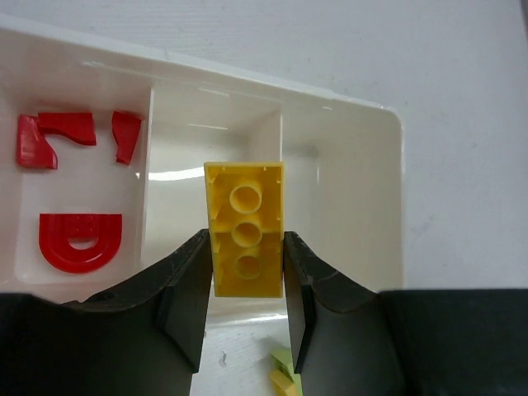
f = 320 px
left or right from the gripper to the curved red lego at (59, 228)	left
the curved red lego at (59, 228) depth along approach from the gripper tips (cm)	3
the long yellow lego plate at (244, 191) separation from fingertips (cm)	3
